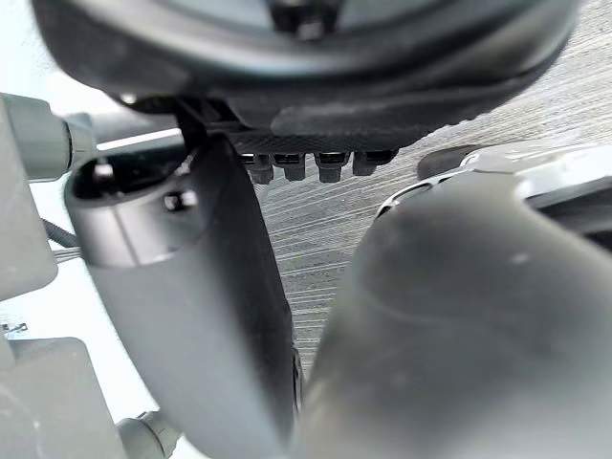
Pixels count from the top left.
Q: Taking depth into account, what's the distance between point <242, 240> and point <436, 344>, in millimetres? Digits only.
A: 50
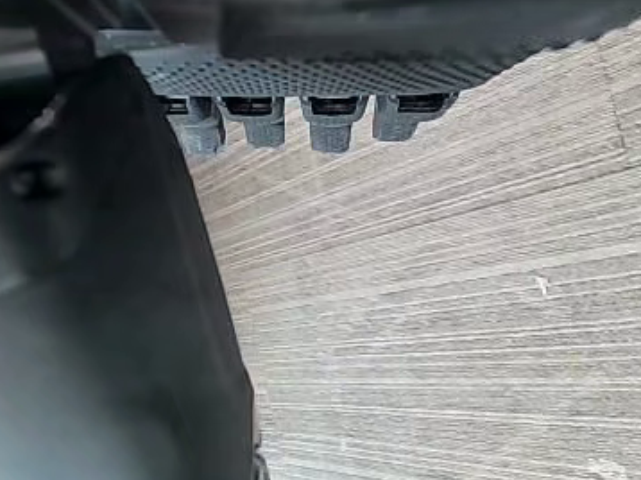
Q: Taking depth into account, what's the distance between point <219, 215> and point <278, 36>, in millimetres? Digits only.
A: 1178
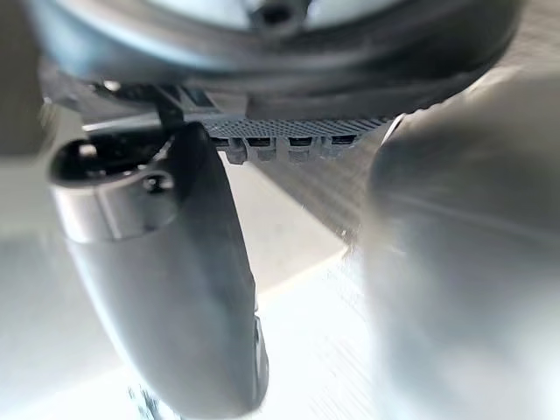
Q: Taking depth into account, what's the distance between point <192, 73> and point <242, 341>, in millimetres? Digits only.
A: 57
